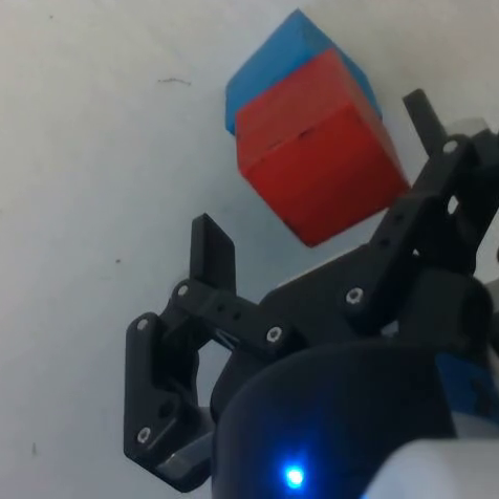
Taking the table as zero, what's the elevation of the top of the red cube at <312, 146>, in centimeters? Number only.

10.1

